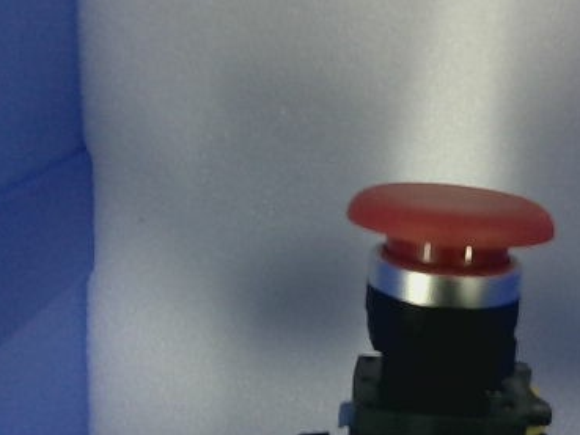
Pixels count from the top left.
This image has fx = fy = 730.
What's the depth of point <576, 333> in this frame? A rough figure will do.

Approximately 19 cm.

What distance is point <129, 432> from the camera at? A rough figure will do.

Approximately 22 cm.

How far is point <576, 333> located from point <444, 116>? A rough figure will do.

Approximately 7 cm.

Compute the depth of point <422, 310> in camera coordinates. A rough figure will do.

Approximately 14 cm.

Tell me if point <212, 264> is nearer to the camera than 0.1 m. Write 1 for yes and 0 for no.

0

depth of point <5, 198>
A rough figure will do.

Approximately 16 cm.

